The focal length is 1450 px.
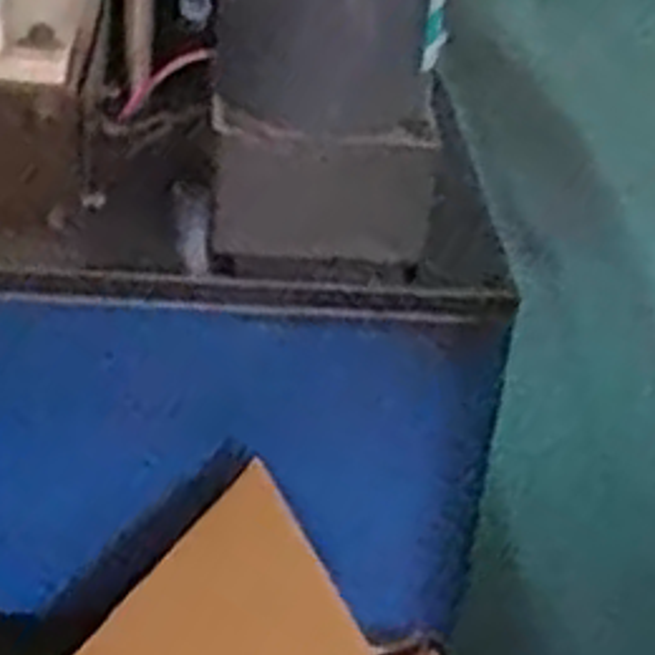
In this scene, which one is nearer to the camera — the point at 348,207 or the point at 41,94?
the point at 41,94

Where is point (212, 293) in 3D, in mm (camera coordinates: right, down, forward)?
(-40, -12, 510)

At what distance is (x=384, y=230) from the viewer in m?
0.519

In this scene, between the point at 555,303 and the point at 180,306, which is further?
the point at 555,303

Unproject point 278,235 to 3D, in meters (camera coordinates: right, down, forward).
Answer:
(-0.018, -0.033, 0.521)

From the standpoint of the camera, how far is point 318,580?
18.27 inches

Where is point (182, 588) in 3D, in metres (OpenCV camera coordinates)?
(-0.051, 0.090, 0.514)

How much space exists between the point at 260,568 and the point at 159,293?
100mm

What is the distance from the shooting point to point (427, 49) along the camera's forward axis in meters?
0.514

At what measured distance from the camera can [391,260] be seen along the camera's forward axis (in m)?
0.523

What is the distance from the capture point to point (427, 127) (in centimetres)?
50.7

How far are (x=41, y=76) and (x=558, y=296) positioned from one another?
19.18 inches

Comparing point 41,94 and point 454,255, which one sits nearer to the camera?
point 41,94

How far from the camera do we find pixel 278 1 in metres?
0.491

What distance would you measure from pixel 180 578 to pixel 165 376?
0.070 m

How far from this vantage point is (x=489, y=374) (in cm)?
52.8

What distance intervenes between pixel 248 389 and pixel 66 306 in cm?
7.1

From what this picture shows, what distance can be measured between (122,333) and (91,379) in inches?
0.79

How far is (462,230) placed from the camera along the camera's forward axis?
0.518 metres

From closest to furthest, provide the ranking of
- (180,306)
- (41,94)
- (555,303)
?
(41,94)
(180,306)
(555,303)

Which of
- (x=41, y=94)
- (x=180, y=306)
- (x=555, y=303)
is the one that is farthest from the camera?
(x=555, y=303)

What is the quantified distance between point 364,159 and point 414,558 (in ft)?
0.478

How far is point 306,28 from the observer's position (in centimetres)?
49.3
